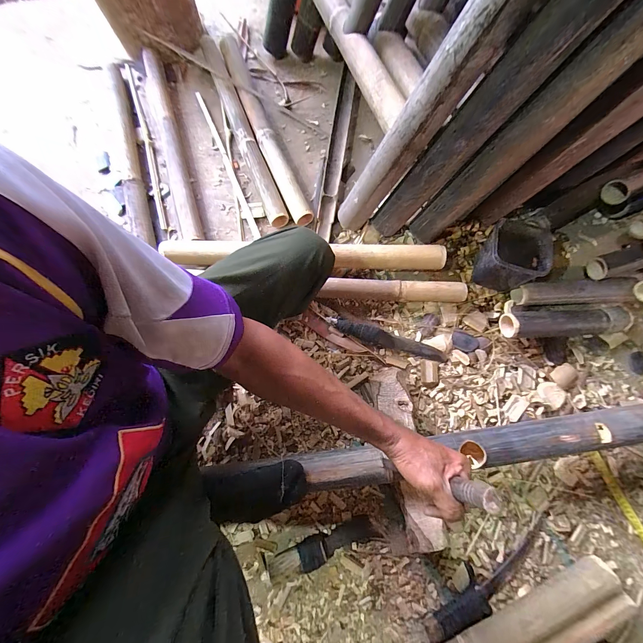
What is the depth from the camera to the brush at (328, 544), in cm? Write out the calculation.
Opposite edges: (268, 574), (372, 523)
Real size parallel to the image plane ≈ 23.1 cm
Size in pixels = √((372 − 268)² + (574 − 523)²) = 116 px
Focal length ≈ 290 px
Depth = focal length × real size / size in pixels = 290 × 23.1 / 116 = 57.8 cm
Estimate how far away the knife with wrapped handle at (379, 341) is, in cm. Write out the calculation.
Opposite edges: (328, 318), (441, 362)
Real size parallel to the image plane ≈ 28.3 cm
Size in pixels = √((441 − 328)² + (362 − 318)²) = 121 px
Depth = focal length × real size / size in pixels = 290 × 28.3 / 121 = 67.8 cm
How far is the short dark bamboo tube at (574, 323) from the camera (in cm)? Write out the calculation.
Opposite edges: (499, 323), (633, 321)
Real size parallel to the image plane ≈ 29.9 cm
Size in pixels = √((633 − 499)² + (323 − 321)²) = 134 px
Depth = focal length × real size / size in pixels = 290 × 29.9 / 134 = 64.7 cm
